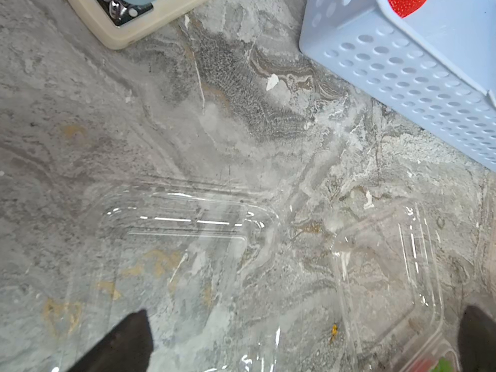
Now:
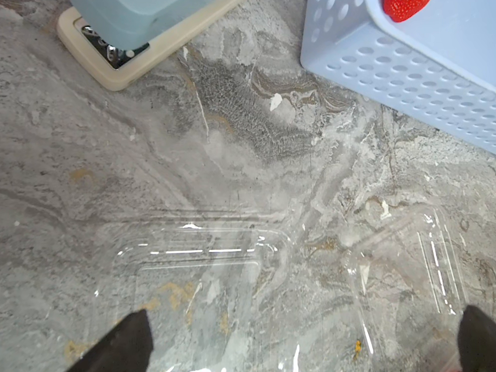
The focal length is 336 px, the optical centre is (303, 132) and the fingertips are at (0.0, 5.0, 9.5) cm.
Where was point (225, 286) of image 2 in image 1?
[211, 259]
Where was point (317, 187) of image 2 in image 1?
[306, 171]
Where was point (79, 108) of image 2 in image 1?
[75, 62]
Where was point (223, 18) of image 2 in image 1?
out of view
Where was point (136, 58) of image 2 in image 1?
[139, 19]
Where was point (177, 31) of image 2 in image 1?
out of view
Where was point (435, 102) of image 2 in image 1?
[424, 100]
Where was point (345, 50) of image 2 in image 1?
[346, 37]
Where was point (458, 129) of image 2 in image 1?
[442, 130]
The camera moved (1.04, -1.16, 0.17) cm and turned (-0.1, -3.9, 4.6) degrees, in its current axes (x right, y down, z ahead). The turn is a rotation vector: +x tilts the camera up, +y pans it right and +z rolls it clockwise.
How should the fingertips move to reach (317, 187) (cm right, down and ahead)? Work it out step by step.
Match in image 1: (306, 171)
Lens distortion: small
Without the rotation = (306, 171) rotated by (0.1, 3.9, -4.6) degrees = (332, 169)
Disparity in y = 169 − 187 = -18 px
Pixels from centre = 169 − 132 = 37 px
Depth = (focal length × move down − pixels from centre × move ahead) / disparity = (336 × (-1.16) − 37 × 0.17) / (-18) = (-389.76 − 6.29) / (-18) = -396.05 / (-18) = 22.0 cm
Right of the camera ≈ 0.9 cm
Down from the camera ≈ 3.4 cm
From the fingertips = (right, down, depth) − fingertips = (0.9, 3.4, 22.0) − (0.0, 5.0, 9.5) = (0.9, -1.6, 12.5) cm
Between the fingers? no
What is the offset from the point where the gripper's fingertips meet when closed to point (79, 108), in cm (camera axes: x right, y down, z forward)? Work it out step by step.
Match in image 1: (75, 62)
Lens distortion: small, but non-square pixels can throw off triangulation
Depth ≈ 16.0 cm
Right of the camera = (x − centre x) × depth / focal length = (79 − 303) × 16.0 / 336 = -10.7 cm
Down from the camera = (y − centre y) × depth / focal length = (108 − 132) × 16.0 / 336 = -1.1 cm
From the fingertips = (right, down, depth) − fingertips = (-10.7, -1.1, 16.0) − (0.0, 5.0, 9.5) = (-10.7, -6.1, 6.5) cm
Between the fingers? no
